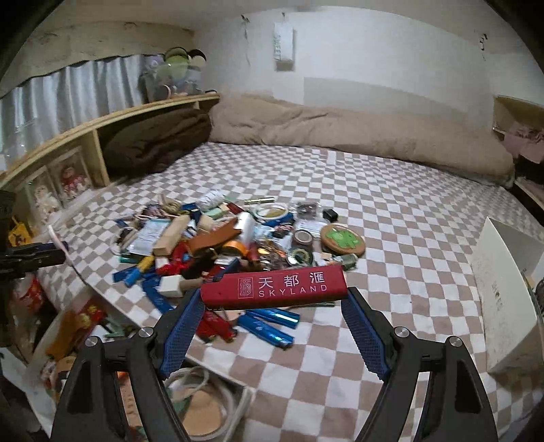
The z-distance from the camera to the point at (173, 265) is 33.2 centimeters.
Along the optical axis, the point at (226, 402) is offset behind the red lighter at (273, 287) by 5.4 centimeters.
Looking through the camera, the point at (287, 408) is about 16.8 centimeters away.
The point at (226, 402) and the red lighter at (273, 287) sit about 16.3 centimeters from each other.
